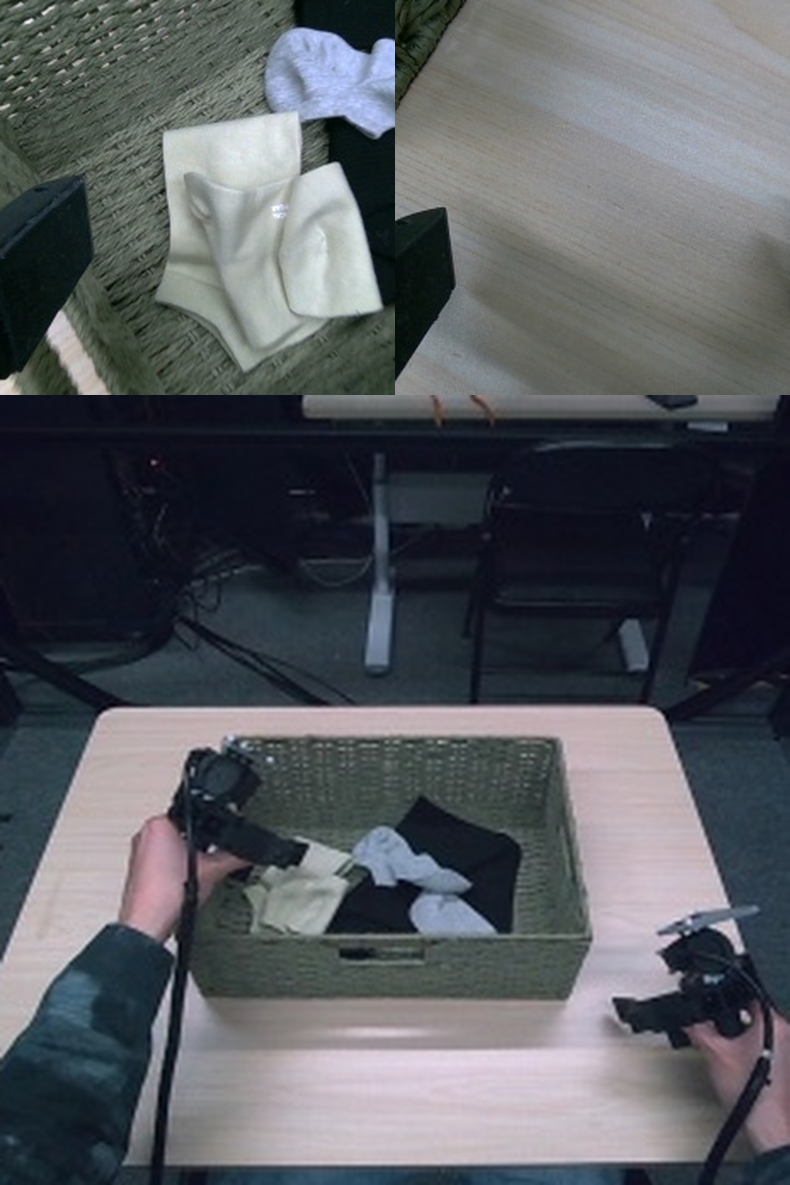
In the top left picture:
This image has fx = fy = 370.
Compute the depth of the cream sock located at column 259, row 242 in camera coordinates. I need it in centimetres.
19.0
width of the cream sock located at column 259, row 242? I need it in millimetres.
106
